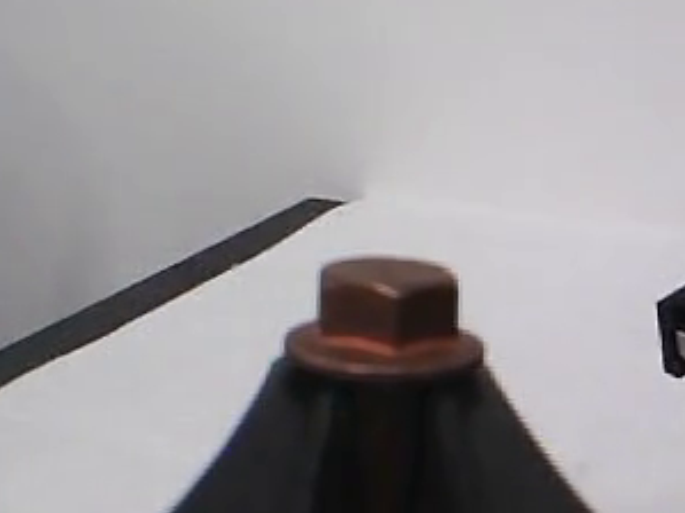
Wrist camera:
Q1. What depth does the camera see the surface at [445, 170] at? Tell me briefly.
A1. Along the camera's viewing axis, the surface at [445, 170] is 91.1 centimeters out.

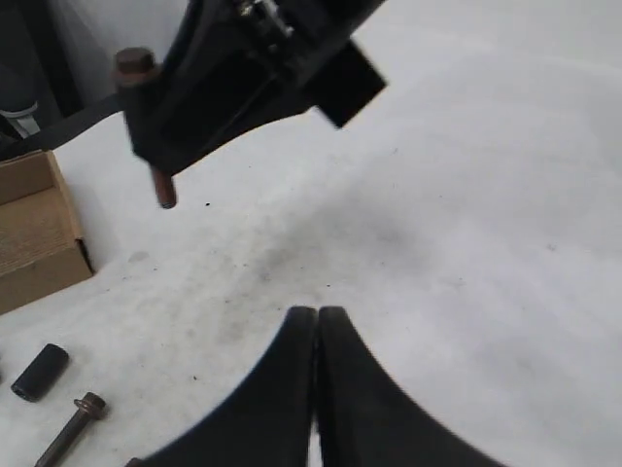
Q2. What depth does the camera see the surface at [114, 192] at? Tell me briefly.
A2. Along the camera's viewing axis, the surface at [114, 192] is 48.3 centimeters out.

